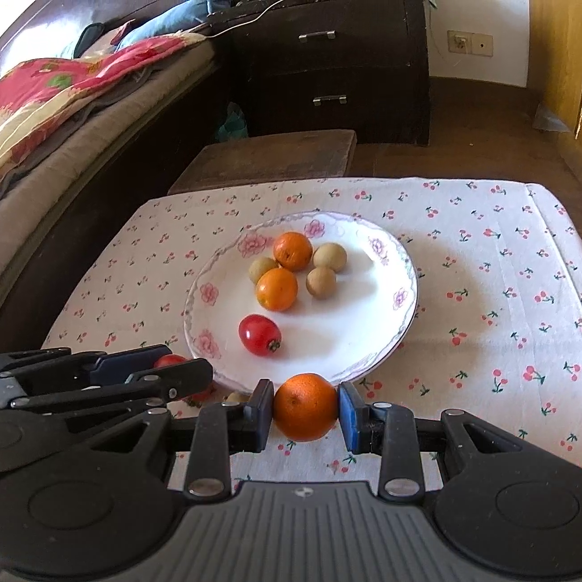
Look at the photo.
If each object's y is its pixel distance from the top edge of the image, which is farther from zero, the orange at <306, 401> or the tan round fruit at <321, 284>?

the orange

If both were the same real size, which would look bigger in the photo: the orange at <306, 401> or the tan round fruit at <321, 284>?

the orange

